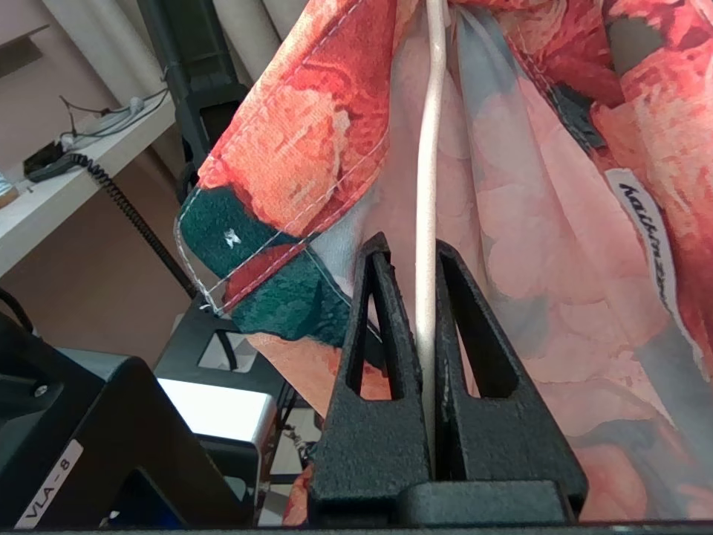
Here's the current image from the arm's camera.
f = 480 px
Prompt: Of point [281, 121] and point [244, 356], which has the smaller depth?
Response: point [281, 121]

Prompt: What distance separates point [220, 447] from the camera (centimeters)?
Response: 45.5 centimeters

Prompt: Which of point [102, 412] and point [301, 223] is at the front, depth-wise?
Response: point [301, 223]

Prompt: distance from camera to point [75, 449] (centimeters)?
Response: 21.5 centimeters

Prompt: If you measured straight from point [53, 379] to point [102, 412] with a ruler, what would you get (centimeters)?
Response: 2.9 centimeters

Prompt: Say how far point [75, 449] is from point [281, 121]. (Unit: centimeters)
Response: 18.6 centimeters

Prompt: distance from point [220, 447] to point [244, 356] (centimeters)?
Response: 11.2 centimeters

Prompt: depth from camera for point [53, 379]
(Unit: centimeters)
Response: 21.4 centimeters

